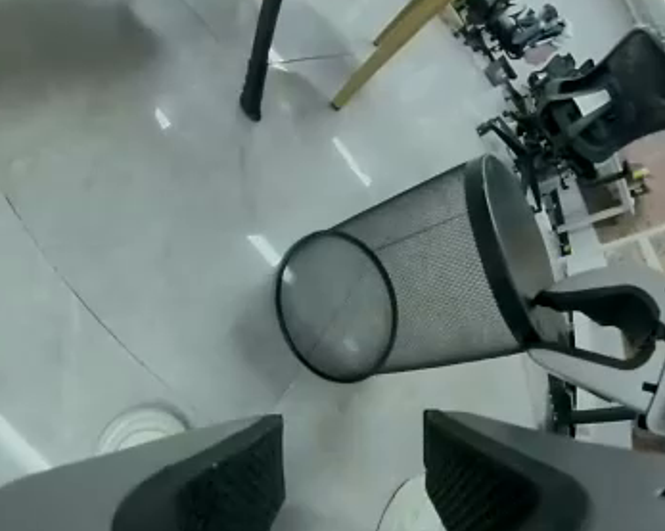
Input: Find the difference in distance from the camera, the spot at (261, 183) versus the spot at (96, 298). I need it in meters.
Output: 0.166
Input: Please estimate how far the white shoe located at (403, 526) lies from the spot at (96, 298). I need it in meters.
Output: 0.519
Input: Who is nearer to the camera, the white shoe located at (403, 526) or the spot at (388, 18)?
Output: white shoe located at (403, 526)
